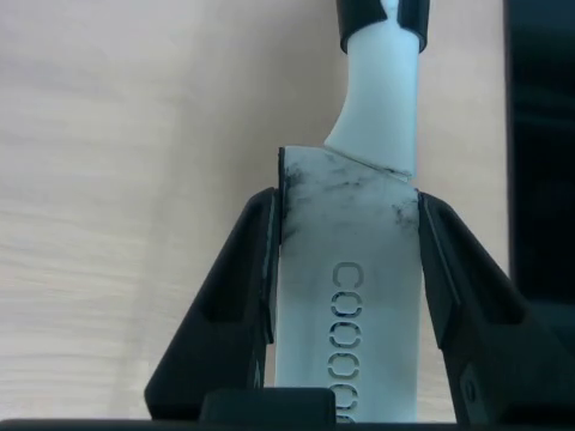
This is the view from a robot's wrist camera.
Input: Depth estimate for point (442, 395), please. Give it in millimeters. Roughly is fine. Number only.
Output: 197
Input: How much is the distance from point (442, 395) to point (365, 216), in millimeters? Roughly is fine. Number only.
Output: 135
Input: How much distance lies between point (367, 115) and point (302, 192), point to point, in millimeters? Roughly is fine. Number only.
Output: 31
Input: Judging by depth only, is point (230, 338) nearer to the viewer than point (302, 192)? Return a boolean.
Output: true
Input: How far away does point (365, 216) sit from the point where this was shot, in millimeters? Roughly is fine. Number only.
Output: 117
Input: how far away is point (338, 207) from the camera in this shot
Give it in millimeters. Roughly is fine. Number only.
Output: 118
